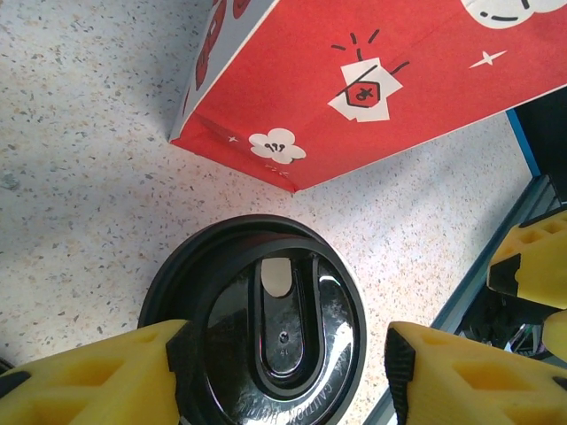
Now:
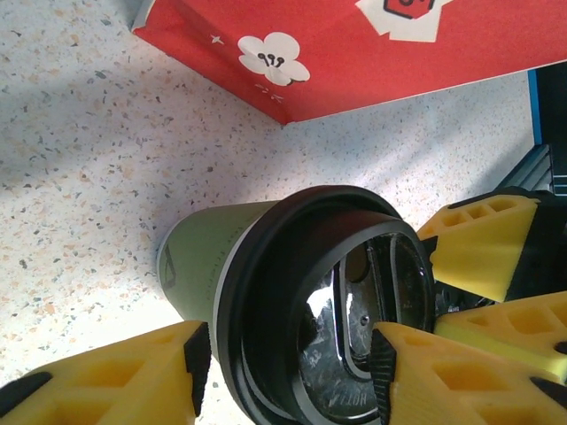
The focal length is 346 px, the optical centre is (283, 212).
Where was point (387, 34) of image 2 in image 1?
[355, 119]
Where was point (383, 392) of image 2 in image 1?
on the gripper
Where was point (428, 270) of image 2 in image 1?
moved
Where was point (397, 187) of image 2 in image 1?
[403, 232]
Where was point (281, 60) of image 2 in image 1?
[282, 146]
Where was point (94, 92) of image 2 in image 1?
[145, 190]
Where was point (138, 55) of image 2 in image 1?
[174, 158]
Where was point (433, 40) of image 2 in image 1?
[388, 118]
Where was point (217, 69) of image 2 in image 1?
[234, 159]
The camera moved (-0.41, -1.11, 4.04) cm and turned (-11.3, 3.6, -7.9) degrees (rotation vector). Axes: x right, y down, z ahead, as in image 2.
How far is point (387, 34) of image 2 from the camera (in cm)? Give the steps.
Match in image 1: (355, 119)
Lens distortion: small
Corrected for the turn = (355, 119) rotated by (11.3, -3.6, 7.9) degrees = (355, 53)
Shift in x = 355 - 387 = -32 px
Pixels from centre = 355 - 283 = 72 px
Depth = (focal length * move right - pixels from centre * move ahead) / shift = (346 * (-0.41) - 72 * 4.04) / (-32) = (-141.86 - 290.88) / (-32) = -432.74 / (-32) = 13.5 cm
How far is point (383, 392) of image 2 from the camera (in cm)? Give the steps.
Match in image 1: it moves with the camera, so can't triangulate
Depth: about 8.3 cm
